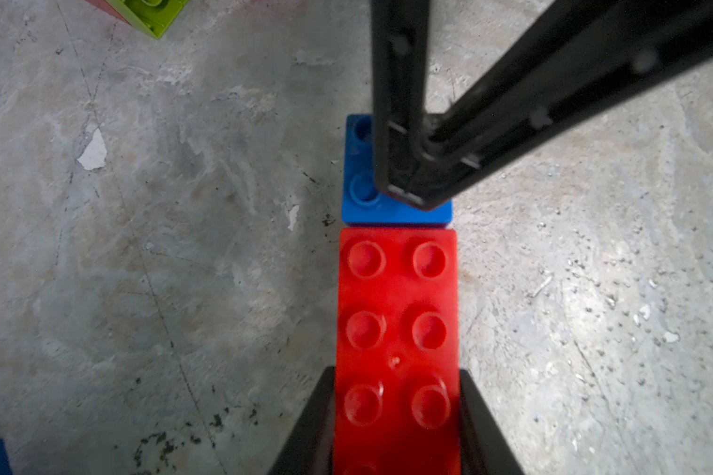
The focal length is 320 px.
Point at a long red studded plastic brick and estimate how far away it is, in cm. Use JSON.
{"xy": [397, 317], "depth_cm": 8.1}
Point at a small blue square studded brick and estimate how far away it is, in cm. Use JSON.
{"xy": [362, 201], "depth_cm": 8.7}
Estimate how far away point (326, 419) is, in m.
0.074
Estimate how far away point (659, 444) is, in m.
0.122
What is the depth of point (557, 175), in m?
0.147
